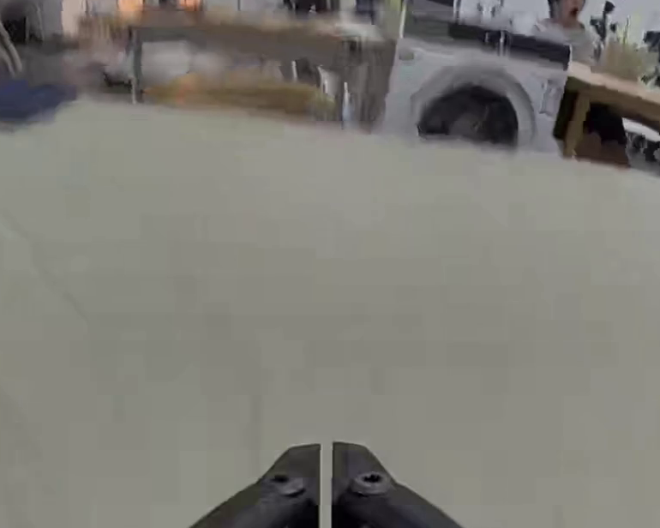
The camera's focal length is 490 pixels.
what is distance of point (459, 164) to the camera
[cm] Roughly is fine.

About 90 cm.

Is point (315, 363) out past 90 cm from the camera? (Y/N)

N.

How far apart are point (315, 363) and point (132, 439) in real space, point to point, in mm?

About 153 mm.

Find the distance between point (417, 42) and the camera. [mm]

About 1336 mm.

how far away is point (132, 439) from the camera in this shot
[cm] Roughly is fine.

About 28 cm.

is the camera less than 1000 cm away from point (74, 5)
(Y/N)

Y.

